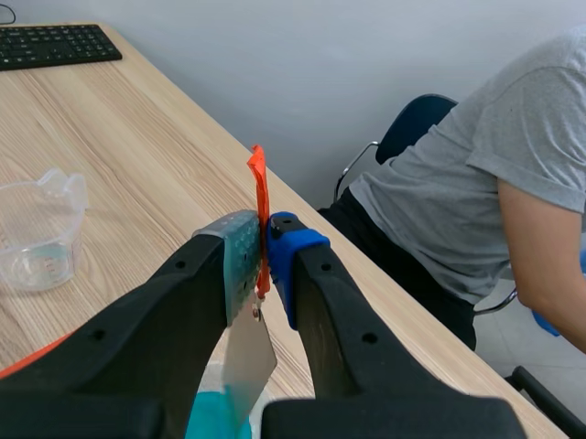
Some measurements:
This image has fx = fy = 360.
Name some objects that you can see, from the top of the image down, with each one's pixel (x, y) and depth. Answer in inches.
black keyboard: [21, 48], 24.4 in
dark blue chair: [427, 111], 33.6 in
clear plastic cup: [40, 220], 16.9 in
teal plastic object: [240, 230], 4.4 in
teal plastic object: [211, 415], 12.6 in

